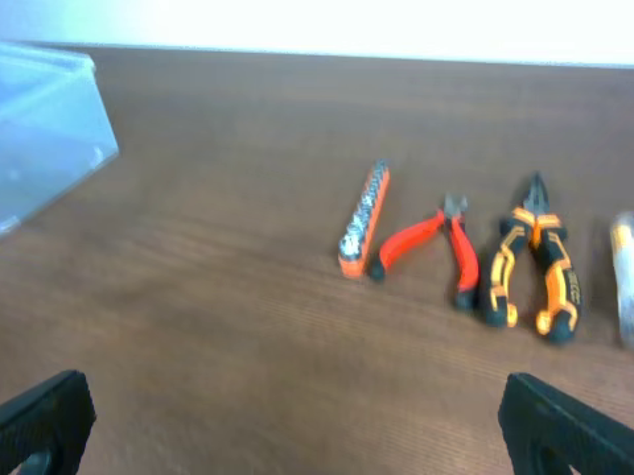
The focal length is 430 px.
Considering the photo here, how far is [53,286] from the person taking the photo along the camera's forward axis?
0.322 metres

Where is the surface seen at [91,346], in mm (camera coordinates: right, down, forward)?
(-152, 74, 280)

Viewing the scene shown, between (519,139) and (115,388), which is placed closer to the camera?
(115,388)

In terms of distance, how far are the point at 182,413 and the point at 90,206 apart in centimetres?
24.4

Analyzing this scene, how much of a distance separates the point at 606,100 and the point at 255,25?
45.6 cm

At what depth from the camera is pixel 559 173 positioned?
37.8 cm

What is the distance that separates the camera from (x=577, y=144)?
16.01 inches

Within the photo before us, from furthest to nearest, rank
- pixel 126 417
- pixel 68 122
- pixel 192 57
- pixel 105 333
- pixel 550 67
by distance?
pixel 192 57
pixel 550 67
pixel 68 122
pixel 105 333
pixel 126 417

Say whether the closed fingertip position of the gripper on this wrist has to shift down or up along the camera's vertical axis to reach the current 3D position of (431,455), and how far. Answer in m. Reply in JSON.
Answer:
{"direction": "down", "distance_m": 0.076}

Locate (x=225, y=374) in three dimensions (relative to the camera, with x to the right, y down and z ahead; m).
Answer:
(-0.056, 0.084, 0.260)

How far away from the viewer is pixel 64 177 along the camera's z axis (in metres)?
0.407

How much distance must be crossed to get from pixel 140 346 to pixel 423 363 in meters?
0.181

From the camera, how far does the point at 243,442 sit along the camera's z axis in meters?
0.230

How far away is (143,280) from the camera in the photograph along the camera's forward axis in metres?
0.321

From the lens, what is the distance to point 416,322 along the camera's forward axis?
0.279 m

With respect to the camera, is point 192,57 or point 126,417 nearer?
point 126,417

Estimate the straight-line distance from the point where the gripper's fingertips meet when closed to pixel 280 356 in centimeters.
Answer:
17.7

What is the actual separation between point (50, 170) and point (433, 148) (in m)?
0.367

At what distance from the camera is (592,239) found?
1.048ft

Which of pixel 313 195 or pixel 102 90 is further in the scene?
pixel 102 90

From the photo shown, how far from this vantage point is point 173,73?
2.017 ft

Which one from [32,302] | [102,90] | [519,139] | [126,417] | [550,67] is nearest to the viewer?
[126,417]

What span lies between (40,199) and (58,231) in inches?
1.97

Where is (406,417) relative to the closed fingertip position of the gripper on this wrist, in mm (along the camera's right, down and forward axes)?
(54, 63, 140)

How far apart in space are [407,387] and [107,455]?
0.171 metres

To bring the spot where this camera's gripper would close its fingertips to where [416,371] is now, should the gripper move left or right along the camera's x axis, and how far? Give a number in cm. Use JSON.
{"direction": "right", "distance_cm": 6.4}

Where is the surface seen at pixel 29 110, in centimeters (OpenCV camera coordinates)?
(-24.6, -10.9, 34.9)
